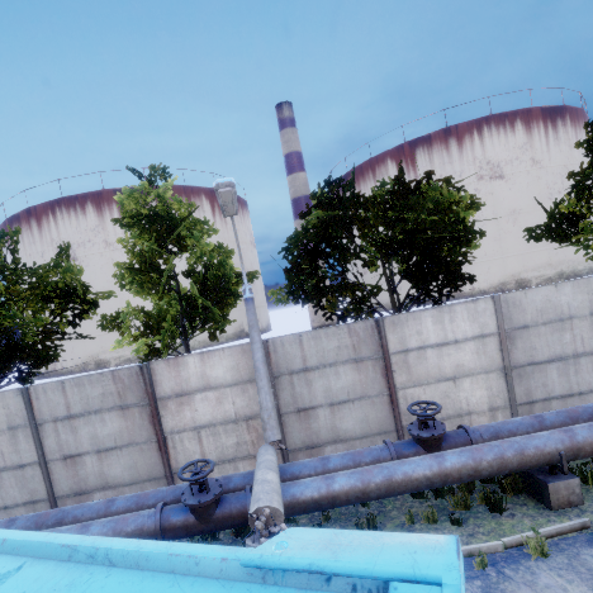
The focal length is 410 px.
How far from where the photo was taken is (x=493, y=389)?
10.2 metres

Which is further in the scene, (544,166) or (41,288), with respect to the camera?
(544,166)

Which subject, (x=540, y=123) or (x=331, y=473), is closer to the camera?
(x=331, y=473)

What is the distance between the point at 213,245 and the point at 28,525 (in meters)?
11.2

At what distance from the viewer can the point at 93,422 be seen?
932 centimetres

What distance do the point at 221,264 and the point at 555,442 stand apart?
11291 millimetres

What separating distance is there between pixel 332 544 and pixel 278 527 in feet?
10.5

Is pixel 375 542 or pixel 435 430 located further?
pixel 435 430

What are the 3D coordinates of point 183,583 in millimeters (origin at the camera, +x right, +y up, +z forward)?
(-764, -1932, 2524)

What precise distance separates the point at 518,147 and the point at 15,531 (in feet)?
287

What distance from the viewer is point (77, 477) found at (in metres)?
9.28

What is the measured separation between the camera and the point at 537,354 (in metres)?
10.3

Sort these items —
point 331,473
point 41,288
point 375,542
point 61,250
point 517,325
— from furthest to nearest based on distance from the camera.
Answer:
point 61,250
point 41,288
point 517,325
point 331,473
point 375,542

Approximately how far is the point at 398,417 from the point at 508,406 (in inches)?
110

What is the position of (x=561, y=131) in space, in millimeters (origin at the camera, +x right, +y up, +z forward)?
(46990, 28911, 77775)

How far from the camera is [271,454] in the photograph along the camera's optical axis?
7678 millimetres

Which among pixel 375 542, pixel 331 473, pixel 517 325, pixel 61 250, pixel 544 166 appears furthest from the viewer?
pixel 544 166

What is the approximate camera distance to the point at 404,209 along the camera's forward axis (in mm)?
14037

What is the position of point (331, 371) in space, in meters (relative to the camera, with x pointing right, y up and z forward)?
(0.84, -1.90, 9.92)

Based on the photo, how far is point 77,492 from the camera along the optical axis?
9284 mm

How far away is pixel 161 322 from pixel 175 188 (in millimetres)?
66143

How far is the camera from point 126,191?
1490 centimetres

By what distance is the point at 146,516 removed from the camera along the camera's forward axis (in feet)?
21.9
